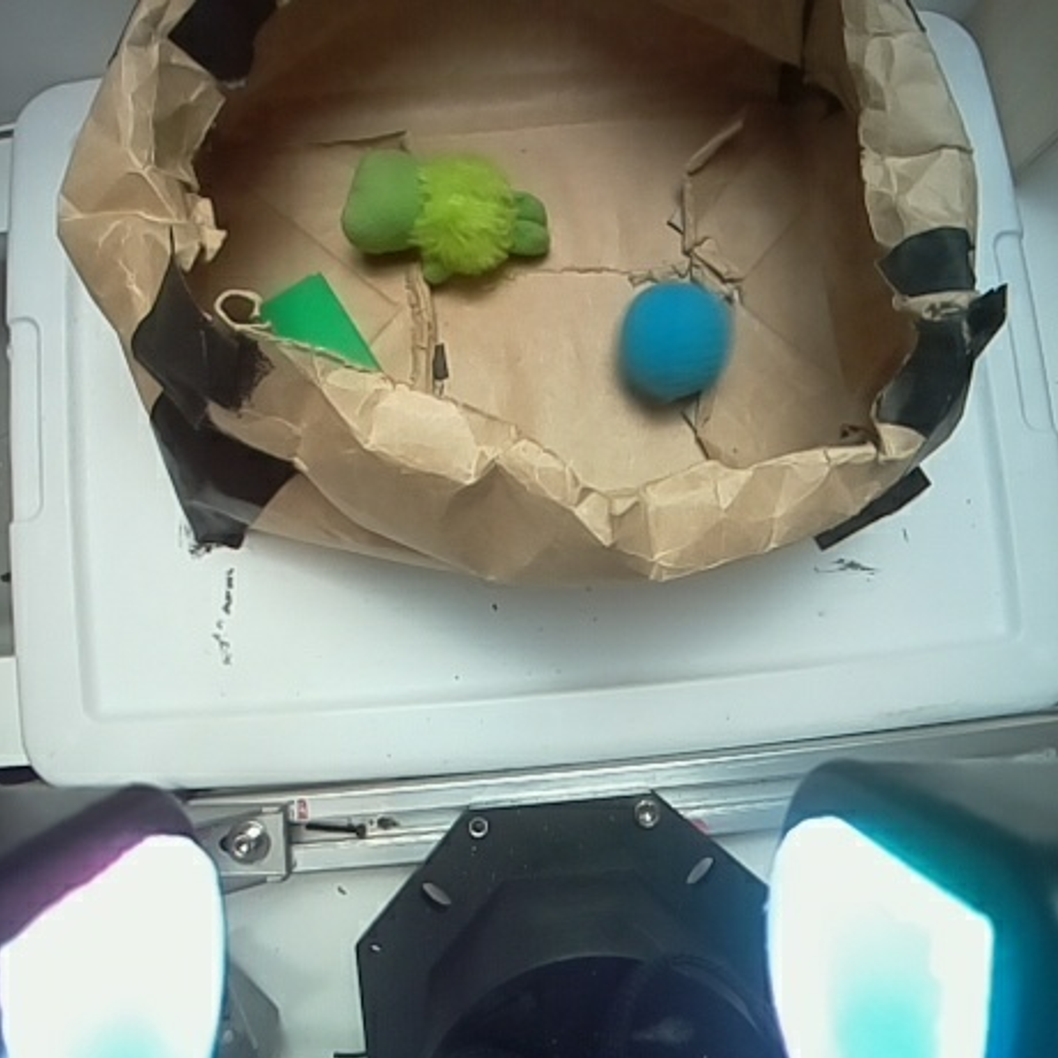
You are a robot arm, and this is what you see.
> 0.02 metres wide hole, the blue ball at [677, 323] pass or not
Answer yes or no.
No.
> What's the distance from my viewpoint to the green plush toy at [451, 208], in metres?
0.271 metres.
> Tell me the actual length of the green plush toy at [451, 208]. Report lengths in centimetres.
7.7 centimetres.
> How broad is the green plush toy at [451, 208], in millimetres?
44 millimetres.
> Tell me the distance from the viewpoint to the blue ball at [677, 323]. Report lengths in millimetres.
270 millimetres.
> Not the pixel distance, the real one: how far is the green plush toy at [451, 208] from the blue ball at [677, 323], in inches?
3.6 inches.
